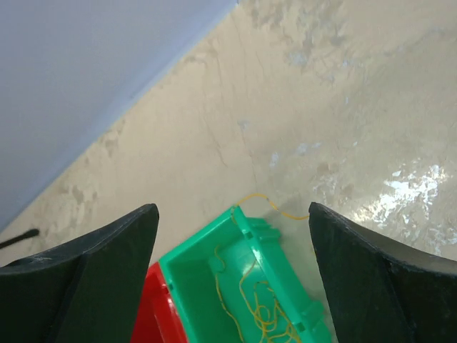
- Measure the gap from the fingertips to the red plastic bin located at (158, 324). Answer in m.
- Around 0.336 meters.
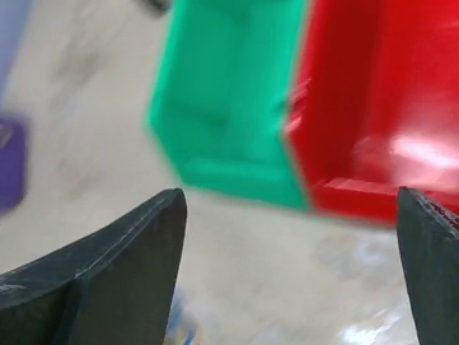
- Measure the gap from the fingertips to the red plastic bin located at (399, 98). Answer in m.
- Around 0.205 meters.
